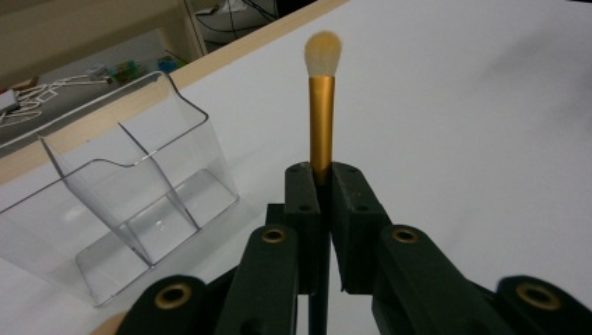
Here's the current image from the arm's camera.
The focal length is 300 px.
Question: Can you see a gold-handled makeup brush?
Answer: Yep.

Question: Guess how far the point at (176,271) is from the lens.
Answer: In this image, the depth of the point at (176,271) is roughly 21.4 cm.

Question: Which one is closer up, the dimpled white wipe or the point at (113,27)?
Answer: This photo doesn't show any dimpled white wipe.

